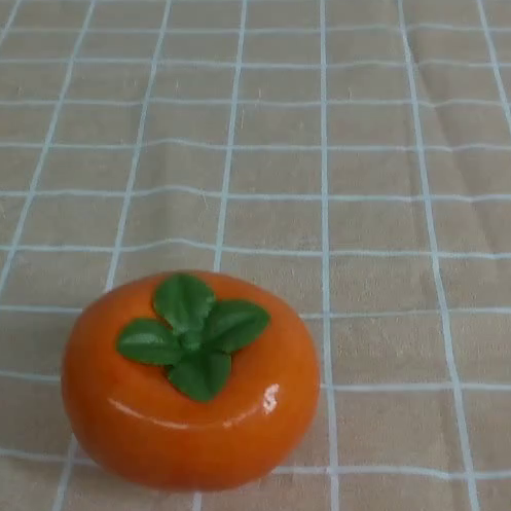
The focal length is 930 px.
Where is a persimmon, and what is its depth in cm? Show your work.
Pixel: (191, 375)
Edges: (62, 381), (319, 381)
Span in pixels = 319 − 62 = 257 px
True span ≈ 8.6 cm
Distance = focal length × true span ÷ span in pixels = 930 × 8.6 ÷ 257 = 31.1 cm
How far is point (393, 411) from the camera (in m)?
0.35
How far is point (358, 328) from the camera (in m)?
0.39
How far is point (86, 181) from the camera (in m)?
0.47
